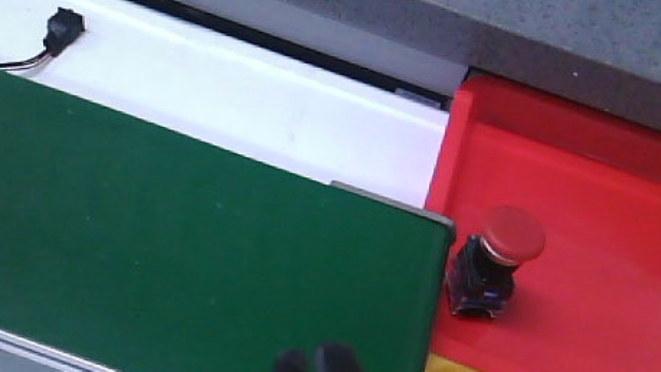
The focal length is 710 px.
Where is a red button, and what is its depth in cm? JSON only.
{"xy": [511, 232], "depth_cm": 40.6}
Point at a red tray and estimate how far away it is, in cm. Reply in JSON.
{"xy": [637, 320], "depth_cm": 48.2}
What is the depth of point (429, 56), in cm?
53.7
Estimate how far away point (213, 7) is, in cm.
57.1
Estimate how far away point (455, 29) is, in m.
0.51
